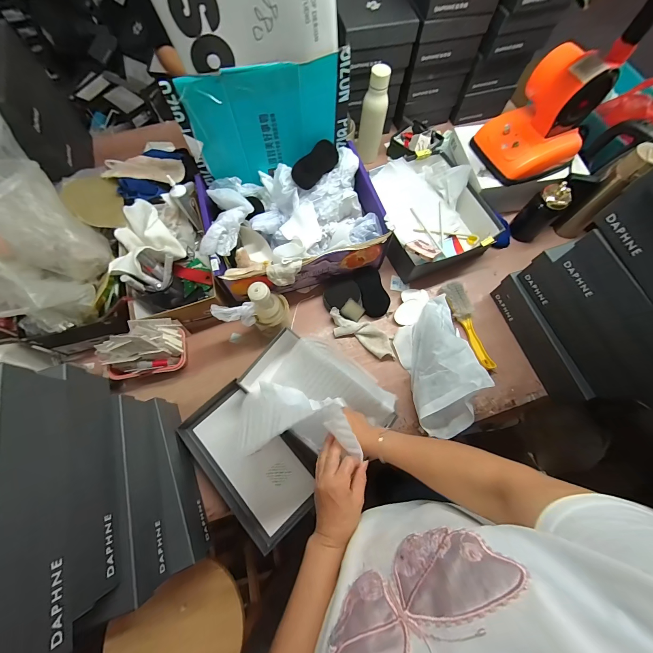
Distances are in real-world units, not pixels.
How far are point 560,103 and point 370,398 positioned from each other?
74.3 cm

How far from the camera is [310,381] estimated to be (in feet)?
2.063

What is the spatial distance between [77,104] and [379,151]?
6.768 ft

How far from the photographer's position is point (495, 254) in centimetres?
77.5

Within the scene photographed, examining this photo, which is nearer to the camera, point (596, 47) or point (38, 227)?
point (38, 227)

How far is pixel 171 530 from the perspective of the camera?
1.637ft

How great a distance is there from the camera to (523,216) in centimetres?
75.0

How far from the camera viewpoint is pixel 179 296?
0.707 metres

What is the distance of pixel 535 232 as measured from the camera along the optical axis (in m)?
0.771

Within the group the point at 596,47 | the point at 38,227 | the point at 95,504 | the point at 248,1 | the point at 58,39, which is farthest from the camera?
the point at 58,39

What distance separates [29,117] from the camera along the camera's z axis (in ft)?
2.159

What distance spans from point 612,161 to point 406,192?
1.542 feet

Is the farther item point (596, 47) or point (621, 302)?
point (596, 47)

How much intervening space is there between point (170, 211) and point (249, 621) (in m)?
1.087

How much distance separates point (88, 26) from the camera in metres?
1.690

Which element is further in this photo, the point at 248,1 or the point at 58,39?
the point at 58,39

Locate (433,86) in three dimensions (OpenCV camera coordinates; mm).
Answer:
(306, -687, 830)

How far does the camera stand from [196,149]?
0.644 meters

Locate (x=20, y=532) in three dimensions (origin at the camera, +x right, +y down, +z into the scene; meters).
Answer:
(-0.300, 0.202, 0.284)

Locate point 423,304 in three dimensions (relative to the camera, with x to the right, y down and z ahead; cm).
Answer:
(24.8, -5.6, 73.7)

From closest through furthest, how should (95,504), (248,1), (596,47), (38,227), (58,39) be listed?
1. (95,504)
2. (248,1)
3. (38,227)
4. (596,47)
5. (58,39)

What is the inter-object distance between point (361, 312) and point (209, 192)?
1.485 feet

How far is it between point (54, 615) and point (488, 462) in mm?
500
